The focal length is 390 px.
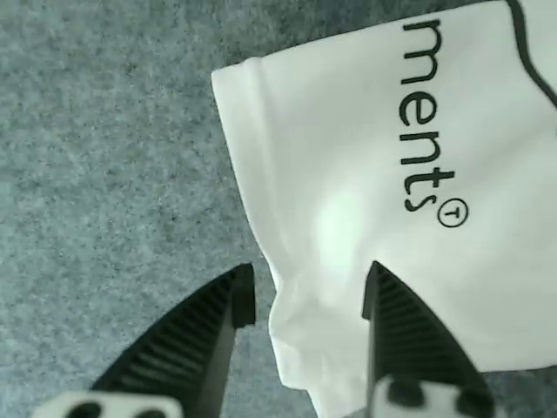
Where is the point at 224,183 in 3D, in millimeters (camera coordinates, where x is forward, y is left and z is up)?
(184, 22, 10)

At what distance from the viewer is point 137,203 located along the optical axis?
189mm

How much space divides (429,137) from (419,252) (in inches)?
2.00

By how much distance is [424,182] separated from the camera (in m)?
0.17

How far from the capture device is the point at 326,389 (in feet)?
0.62

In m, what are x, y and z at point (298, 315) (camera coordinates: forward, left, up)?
(0.186, -0.013, -0.052)

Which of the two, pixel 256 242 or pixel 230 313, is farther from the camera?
pixel 256 242

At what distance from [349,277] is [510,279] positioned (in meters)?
0.07

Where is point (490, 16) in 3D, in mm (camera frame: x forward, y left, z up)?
(153, -85, 73)

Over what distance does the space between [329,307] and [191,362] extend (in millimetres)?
106

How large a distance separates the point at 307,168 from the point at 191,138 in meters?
0.05

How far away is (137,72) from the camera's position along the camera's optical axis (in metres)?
0.17

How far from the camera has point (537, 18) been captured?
150mm

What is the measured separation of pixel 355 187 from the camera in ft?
0.56

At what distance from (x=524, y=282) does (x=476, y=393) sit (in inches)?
4.81

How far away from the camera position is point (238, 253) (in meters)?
0.20

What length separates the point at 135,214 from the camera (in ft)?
0.62

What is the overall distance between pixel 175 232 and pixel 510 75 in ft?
0.53

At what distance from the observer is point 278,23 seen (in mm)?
161
